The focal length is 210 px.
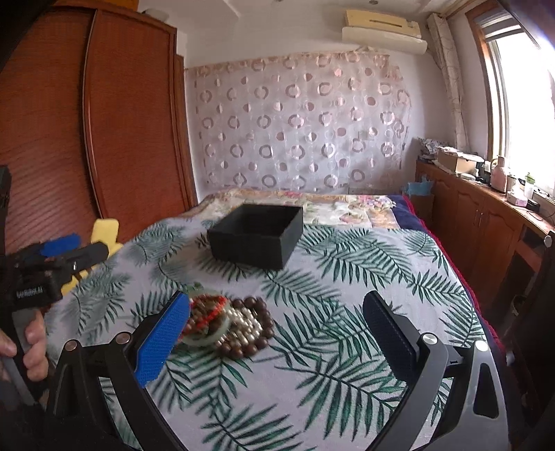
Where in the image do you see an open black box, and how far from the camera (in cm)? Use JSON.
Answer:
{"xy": [256, 236], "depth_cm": 30.1}

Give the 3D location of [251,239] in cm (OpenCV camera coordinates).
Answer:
(-3.6, 0.8, 30.6)

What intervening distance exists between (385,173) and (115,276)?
7.372ft

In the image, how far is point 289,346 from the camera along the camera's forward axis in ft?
0.656

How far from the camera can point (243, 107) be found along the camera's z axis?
1916 mm

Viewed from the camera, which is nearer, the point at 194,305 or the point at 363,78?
the point at 194,305

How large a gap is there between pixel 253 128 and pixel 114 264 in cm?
201.7

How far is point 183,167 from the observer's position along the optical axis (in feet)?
4.505

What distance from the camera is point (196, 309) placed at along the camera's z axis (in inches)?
8.71

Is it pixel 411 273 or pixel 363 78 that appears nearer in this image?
pixel 411 273

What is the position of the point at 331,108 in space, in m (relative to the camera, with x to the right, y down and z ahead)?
(0.531, -1.215, 1.770)

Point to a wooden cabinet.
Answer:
(486, 215)

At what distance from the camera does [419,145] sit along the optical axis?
5.600 ft

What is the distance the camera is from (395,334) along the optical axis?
0.230 feet

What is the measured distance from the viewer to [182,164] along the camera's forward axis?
1353 millimetres

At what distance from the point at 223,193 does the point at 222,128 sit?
1013mm

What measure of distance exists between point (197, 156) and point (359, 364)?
2.513 meters

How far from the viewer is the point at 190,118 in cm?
203.7

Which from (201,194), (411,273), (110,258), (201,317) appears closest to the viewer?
(201,317)
